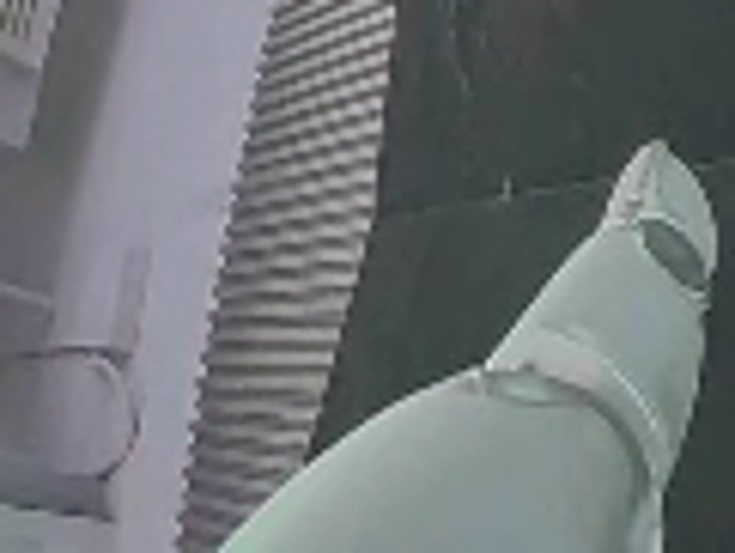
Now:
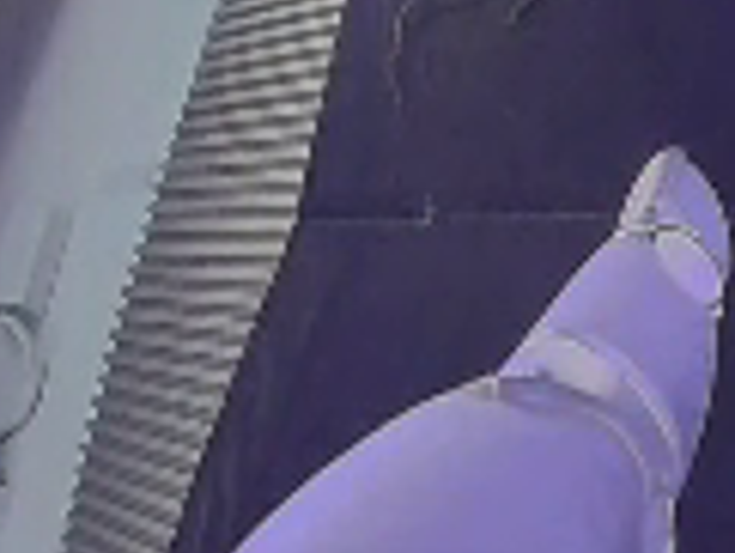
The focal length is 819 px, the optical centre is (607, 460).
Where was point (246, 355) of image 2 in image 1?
[337, 359]
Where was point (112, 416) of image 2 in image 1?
[210, 438]
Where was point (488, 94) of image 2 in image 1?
[555, 61]
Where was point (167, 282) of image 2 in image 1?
[251, 299]
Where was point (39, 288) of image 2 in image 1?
[125, 324]
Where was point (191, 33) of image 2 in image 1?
[247, 50]
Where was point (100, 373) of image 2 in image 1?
[194, 398]
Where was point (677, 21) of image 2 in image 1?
out of view
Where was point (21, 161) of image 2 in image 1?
[93, 203]
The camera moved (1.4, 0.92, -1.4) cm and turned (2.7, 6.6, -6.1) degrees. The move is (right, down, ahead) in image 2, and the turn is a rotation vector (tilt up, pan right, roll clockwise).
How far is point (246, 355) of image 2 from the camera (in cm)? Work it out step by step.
Match in image 1: (337, 359)
Lens distortion: too large to triangulate
Depth by eye ≈ 108.5 cm
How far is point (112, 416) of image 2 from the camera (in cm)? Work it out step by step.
Match in image 1: (210, 438)
Lens distortion: too large to triangulate
Depth by eye ≈ 123.3 cm
